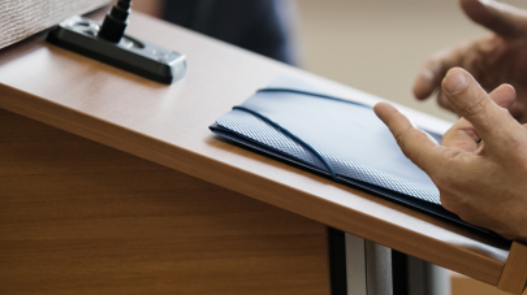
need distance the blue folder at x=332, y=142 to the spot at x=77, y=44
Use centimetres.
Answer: ~28.3 cm
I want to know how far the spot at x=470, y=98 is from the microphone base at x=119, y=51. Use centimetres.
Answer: Just about 38.2 cm.
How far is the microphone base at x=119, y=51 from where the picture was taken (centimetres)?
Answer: Looks like 109.9 cm.
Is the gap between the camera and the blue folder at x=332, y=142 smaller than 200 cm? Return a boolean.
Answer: true
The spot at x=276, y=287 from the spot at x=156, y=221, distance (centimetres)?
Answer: ~12.2 cm
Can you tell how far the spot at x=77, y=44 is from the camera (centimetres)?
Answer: Around 109.3 cm.
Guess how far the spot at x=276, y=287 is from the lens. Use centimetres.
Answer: Estimated at 98.6 cm.
